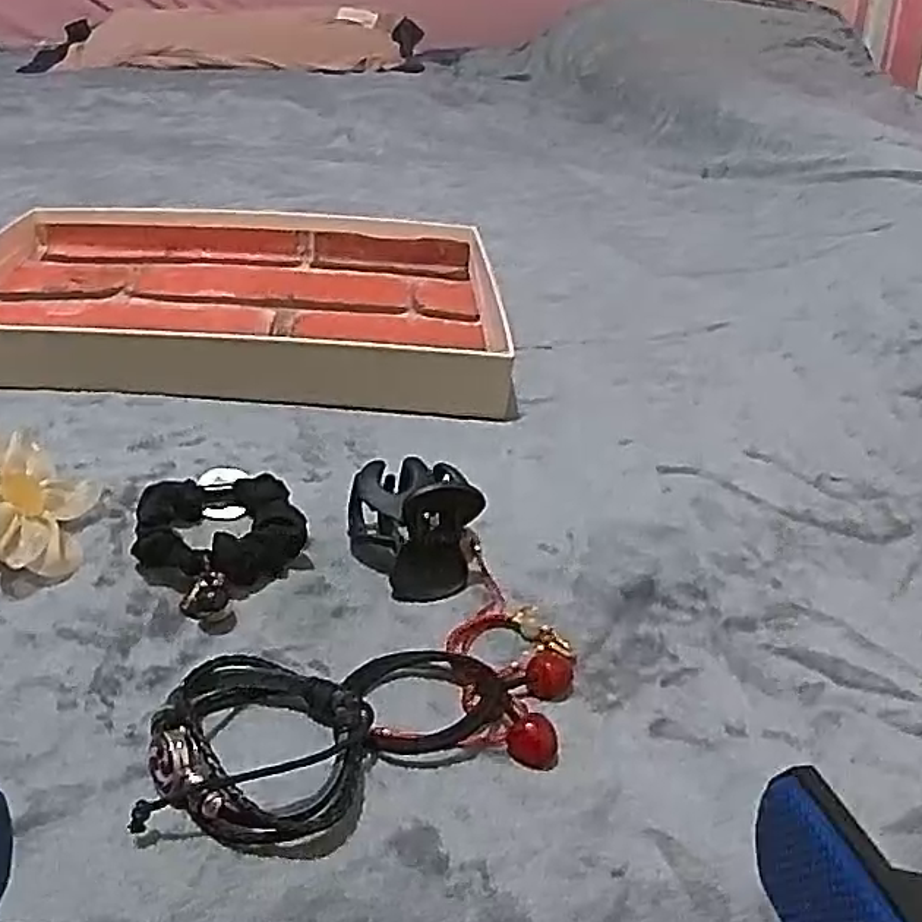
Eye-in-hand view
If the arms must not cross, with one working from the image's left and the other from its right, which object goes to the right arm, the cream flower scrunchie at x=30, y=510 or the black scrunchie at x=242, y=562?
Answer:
The black scrunchie
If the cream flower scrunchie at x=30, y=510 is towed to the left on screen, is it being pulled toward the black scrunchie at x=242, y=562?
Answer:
No
